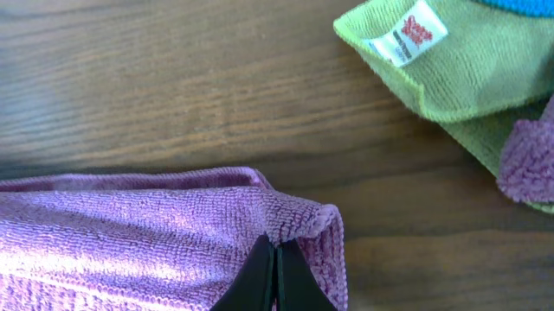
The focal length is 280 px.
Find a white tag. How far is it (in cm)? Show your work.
Location: (418, 30)
Edges: (396, 22), (420, 54)
Apparent size = √((420 - 396)² + (54 - 22)²) = 40 px
Real size ≈ 2.0 cm
Distance from the camera = focal length · real size / apparent size = 280 · 2.0 / 40 = 14.0 cm
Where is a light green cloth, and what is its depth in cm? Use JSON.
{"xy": [483, 72], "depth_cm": 12.5}
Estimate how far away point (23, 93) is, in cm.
20.4
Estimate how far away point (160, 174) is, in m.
0.161
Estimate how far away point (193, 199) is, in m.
0.139
